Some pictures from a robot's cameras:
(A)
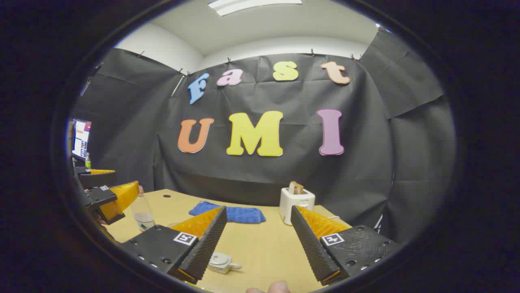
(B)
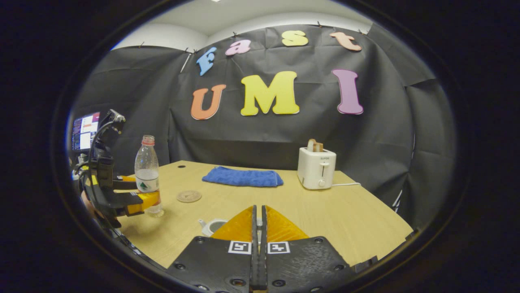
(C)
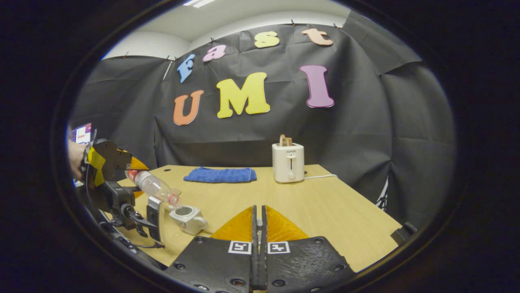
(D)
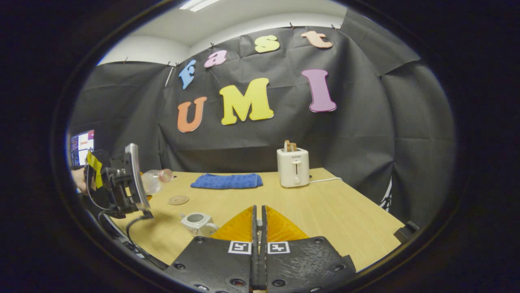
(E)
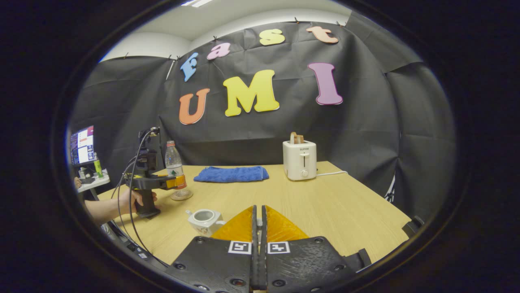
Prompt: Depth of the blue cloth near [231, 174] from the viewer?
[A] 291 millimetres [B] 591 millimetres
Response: B

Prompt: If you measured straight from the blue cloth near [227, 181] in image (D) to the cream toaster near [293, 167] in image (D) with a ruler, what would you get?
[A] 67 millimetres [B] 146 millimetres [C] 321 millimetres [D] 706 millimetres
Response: C

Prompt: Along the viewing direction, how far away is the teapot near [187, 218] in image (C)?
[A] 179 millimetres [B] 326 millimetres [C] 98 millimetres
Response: A

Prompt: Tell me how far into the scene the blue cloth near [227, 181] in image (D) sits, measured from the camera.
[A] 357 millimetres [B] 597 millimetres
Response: B

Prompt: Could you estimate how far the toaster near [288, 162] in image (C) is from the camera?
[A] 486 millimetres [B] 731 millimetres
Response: A

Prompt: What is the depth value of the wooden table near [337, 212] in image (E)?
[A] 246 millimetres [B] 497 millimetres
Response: A

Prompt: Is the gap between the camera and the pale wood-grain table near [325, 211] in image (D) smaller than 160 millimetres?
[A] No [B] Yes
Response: A

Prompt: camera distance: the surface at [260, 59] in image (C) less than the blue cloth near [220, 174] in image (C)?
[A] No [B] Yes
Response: A

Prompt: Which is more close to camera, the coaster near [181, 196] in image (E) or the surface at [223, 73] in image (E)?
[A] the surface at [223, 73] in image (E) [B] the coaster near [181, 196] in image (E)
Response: B

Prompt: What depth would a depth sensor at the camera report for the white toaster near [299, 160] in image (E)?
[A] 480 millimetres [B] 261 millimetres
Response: A

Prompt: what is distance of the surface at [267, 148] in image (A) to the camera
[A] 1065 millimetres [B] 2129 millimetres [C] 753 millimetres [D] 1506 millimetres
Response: C

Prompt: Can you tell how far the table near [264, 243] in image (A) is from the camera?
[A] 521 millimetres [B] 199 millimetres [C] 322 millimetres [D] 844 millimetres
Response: C

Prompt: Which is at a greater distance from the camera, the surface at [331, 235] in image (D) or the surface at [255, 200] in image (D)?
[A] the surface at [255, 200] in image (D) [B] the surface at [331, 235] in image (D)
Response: A

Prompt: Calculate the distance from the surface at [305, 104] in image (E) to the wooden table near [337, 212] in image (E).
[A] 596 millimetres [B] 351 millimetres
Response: A

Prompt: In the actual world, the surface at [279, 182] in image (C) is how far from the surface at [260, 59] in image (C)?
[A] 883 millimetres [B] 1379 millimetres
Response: A

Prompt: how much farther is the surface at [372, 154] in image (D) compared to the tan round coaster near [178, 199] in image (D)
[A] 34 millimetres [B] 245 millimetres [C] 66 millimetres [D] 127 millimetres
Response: D

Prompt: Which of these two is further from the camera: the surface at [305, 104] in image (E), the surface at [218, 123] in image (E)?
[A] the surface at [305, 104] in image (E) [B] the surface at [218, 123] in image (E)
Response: B

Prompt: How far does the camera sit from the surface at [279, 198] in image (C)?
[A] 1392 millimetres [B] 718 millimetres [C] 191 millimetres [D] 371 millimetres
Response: D

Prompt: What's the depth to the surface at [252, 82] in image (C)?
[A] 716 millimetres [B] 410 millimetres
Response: A

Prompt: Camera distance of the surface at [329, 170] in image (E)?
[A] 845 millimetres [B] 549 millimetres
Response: B

